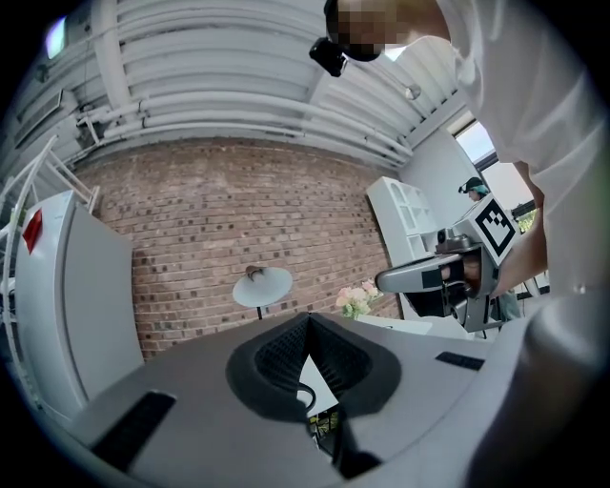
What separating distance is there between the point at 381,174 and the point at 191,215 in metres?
2.419

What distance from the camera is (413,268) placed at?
5.46 inches

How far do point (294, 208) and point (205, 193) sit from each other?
2.245 feet

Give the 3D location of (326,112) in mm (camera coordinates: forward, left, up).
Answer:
(1131, -213, 1266)

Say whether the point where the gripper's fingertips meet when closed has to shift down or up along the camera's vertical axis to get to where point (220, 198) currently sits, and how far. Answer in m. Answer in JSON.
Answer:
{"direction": "up", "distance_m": 0.360}

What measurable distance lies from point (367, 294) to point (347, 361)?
0.533 meters

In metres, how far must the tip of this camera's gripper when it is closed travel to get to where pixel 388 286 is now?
0.101

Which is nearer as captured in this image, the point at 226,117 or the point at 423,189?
the point at 226,117

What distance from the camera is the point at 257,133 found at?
1.189 m

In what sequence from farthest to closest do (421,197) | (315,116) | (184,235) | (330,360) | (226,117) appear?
(421,197) > (315,116) > (226,117) > (184,235) > (330,360)

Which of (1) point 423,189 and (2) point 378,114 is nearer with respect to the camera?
(2) point 378,114

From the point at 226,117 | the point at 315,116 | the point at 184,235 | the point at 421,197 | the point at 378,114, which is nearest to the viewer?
the point at 184,235

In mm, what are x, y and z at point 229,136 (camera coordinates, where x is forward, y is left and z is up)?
(1114, 729, 1010)

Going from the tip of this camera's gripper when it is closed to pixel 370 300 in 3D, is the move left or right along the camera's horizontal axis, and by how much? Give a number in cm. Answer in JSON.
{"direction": "right", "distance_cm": 25.3}

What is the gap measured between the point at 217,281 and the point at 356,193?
1.567 metres

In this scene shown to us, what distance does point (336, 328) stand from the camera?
0.079 meters

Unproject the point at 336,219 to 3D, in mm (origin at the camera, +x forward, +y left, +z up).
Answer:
(1288, -294, 197)

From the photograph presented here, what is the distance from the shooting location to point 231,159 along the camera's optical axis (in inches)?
41.48

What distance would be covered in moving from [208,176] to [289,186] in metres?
0.664

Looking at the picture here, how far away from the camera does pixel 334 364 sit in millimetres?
71

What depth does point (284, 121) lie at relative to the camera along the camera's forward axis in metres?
1.117

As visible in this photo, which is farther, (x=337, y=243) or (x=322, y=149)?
(x=322, y=149)

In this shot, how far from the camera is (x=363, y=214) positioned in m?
1.466

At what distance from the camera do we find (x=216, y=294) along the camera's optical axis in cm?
75.6

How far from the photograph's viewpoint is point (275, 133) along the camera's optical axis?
1.241 metres

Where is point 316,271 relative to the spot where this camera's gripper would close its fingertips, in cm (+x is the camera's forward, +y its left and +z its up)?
(95.0, -8.3, -17.2)

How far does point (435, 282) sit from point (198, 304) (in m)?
1.015
